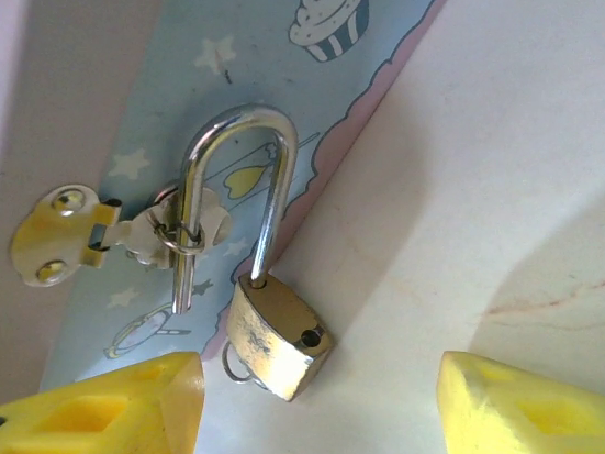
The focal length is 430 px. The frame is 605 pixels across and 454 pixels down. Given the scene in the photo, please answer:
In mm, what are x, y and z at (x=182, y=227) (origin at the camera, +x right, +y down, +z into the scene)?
(-23, 0, 83)

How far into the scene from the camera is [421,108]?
0.09 meters

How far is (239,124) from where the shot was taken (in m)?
0.07

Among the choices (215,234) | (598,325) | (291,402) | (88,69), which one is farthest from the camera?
(291,402)

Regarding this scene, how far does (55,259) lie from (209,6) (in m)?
0.05

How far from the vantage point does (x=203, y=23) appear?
61 millimetres

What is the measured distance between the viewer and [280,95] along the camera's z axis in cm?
8.0

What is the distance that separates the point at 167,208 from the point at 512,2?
0.250 feet

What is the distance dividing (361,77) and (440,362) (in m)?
0.07

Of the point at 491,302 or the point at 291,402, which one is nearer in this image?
the point at 491,302

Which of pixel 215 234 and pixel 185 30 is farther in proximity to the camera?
pixel 215 234

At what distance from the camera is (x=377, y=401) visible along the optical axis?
10.8 centimetres

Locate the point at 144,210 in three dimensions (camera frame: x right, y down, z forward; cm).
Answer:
(-2.9, -0.3, 7.9)

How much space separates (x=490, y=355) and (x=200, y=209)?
0.215 feet

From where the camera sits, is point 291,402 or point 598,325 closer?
point 598,325

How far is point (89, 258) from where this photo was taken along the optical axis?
0.246 ft

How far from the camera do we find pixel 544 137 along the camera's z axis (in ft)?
0.25

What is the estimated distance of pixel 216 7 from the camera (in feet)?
0.20

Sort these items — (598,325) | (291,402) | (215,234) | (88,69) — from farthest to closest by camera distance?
(291,402)
(215,234)
(598,325)
(88,69)

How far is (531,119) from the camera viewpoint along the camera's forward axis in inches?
3.09

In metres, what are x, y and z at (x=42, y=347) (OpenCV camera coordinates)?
(-0.050, 0.023, 0.084)

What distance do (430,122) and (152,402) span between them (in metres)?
0.08

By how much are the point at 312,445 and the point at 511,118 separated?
0.10 meters
